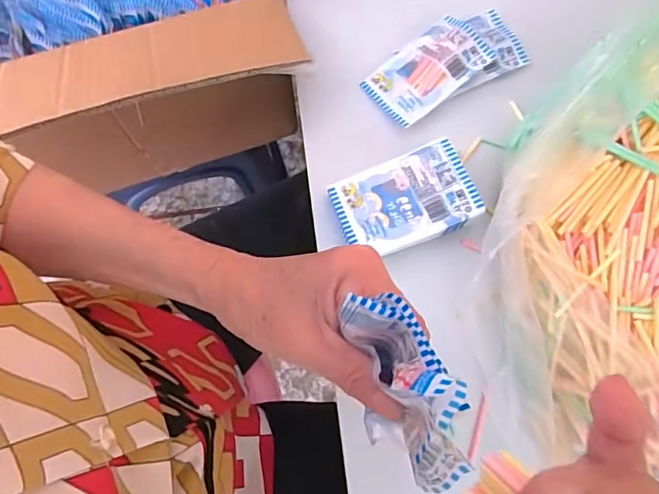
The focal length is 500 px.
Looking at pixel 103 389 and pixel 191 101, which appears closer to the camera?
pixel 103 389

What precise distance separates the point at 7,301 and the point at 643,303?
0.365m

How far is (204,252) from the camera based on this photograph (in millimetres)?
284

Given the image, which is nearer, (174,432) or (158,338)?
(174,432)

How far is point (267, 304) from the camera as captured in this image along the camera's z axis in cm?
25.1

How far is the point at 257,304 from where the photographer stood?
25.4cm

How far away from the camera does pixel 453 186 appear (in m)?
0.391

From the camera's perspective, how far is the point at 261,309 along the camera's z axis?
0.253 meters

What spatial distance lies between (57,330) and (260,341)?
0.100 metres

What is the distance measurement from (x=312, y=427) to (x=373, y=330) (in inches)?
14.45

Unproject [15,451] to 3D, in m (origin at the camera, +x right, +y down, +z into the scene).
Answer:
(-0.126, 0.082, 0.202)

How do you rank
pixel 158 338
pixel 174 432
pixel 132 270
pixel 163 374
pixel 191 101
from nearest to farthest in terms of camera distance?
1. pixel 132 270
2. pixel 174 432
3. pixel 163 374
4. pixel 158 338
5. pixel 191 101

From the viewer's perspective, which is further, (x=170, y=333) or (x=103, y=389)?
(x=170, y=333)

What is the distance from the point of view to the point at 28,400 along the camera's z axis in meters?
0.219

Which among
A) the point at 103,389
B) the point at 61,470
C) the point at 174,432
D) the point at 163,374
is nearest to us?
the point at 61,470

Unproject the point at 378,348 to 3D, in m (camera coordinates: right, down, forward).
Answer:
(0.025, 0.050, 0.251)

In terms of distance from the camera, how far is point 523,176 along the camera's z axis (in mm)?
328

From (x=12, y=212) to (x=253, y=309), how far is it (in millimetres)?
156

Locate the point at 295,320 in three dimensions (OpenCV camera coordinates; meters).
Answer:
(-0.017, 0.036, 0.249)

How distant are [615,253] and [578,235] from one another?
2.7 centimetres

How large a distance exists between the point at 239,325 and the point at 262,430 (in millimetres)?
257

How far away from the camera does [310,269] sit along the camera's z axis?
25.0 centimetres

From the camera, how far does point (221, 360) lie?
0.468 m
